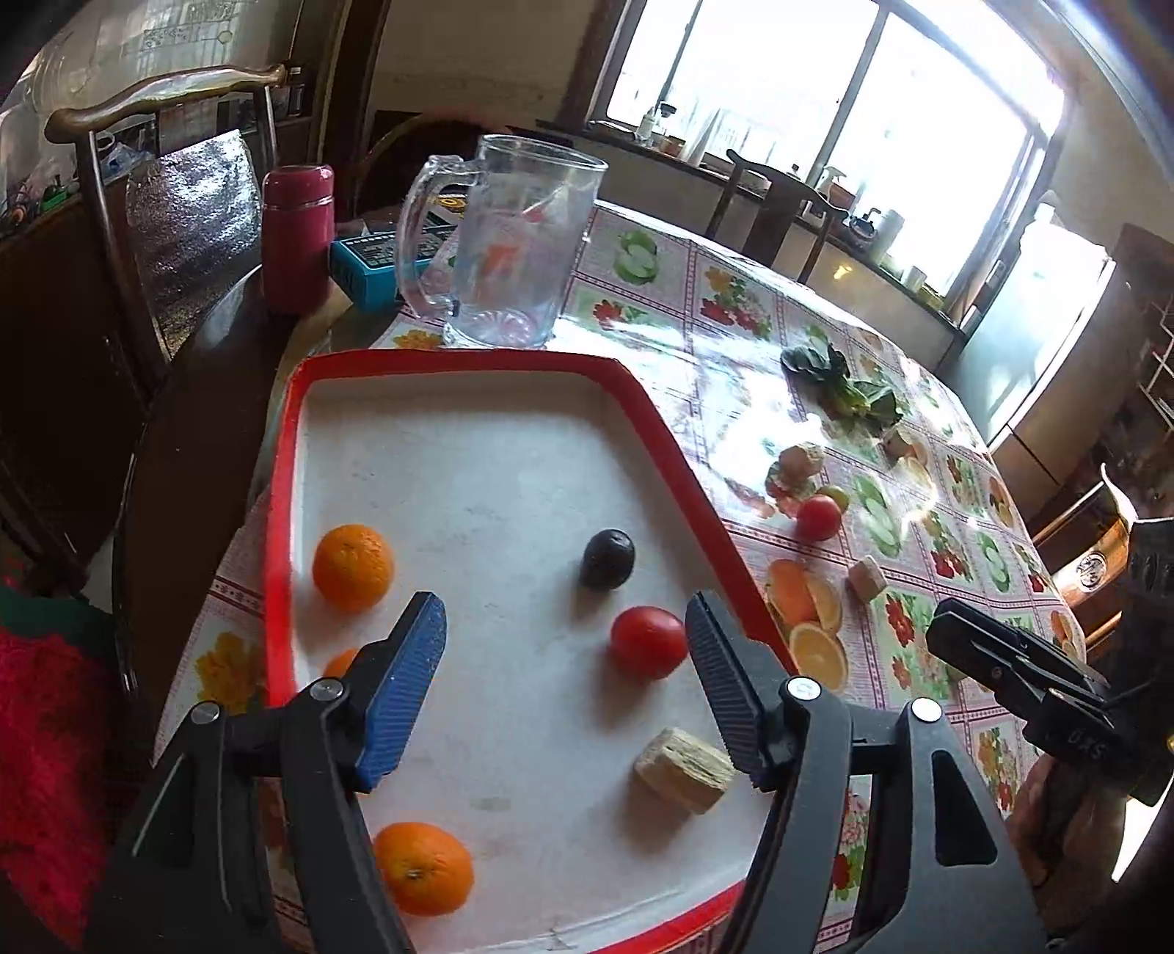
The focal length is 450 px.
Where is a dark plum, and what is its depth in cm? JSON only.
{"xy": [607, 559], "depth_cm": 19.8}
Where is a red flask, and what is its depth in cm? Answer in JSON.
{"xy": [296, 235], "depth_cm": 28.5}
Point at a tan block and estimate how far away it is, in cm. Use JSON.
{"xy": [684, 770], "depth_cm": 13.8}
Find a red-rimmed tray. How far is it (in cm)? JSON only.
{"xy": [282, 470], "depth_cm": 17.2}
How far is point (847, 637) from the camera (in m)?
0.230
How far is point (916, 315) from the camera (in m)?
1.333
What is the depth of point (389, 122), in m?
1.237
